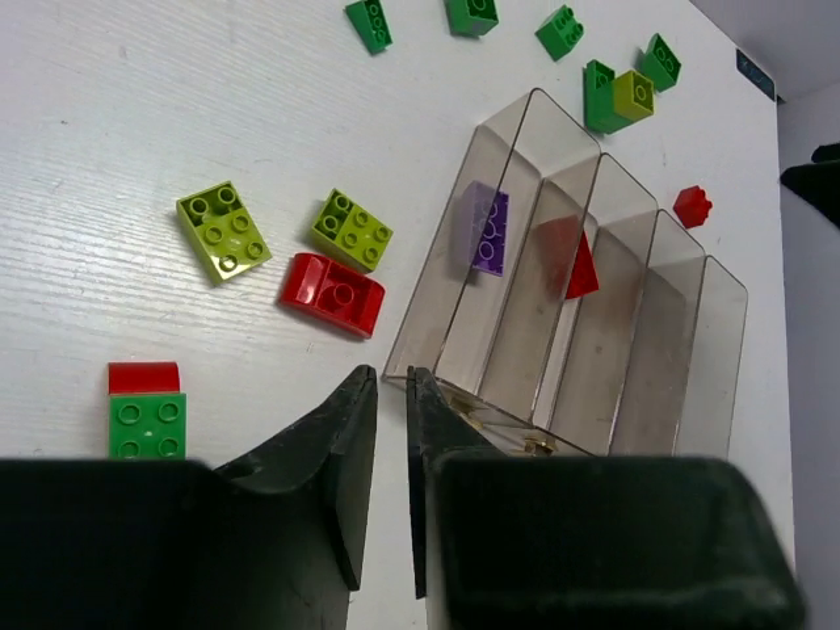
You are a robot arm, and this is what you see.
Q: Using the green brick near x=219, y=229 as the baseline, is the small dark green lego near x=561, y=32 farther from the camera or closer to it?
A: Farther.
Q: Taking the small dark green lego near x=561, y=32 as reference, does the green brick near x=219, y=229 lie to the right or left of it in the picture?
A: Left.
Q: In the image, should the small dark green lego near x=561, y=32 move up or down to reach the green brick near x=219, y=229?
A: Down.
